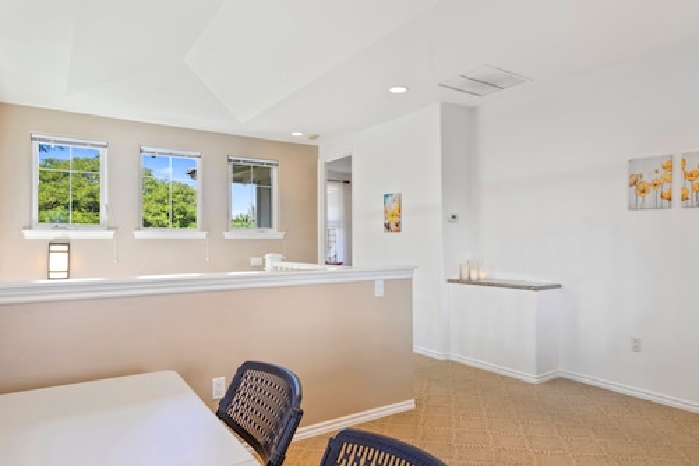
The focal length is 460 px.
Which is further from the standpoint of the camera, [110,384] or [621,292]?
[621,292]

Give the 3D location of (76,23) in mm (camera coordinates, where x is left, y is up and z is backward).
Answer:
(1845, 1422, -3231)

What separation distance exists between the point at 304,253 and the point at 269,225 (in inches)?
25.4

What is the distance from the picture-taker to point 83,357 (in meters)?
2.19

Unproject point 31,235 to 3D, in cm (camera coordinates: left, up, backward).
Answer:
(328, -2, -495)

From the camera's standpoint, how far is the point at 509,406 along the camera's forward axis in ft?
11.0

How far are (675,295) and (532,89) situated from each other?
7.05ft

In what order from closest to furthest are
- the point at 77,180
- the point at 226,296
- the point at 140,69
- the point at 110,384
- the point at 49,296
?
the point at 110,384 < the point at 49,296 < the point at 226,296 < the point at 140,69 < the point at 77,180

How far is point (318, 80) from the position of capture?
13.4 feet

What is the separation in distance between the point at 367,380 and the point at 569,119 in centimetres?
286

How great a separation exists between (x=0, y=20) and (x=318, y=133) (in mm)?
3506

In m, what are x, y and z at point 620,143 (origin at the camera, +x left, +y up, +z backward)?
(-2.20, 0.73, -3.68)

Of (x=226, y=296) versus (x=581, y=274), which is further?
(x=581, y=274)

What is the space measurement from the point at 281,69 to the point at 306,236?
3.01m

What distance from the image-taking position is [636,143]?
11.7 feet

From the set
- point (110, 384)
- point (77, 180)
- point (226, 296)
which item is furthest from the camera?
point (77, 180)

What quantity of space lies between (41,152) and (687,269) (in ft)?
20.0

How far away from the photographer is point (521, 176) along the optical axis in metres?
4.46

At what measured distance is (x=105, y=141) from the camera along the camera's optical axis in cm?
536

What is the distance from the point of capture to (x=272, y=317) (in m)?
2.76

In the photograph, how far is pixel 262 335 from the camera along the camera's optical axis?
2.72 metres

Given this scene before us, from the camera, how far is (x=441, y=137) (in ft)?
15.5

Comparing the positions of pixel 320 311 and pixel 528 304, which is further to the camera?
pixel 528 304
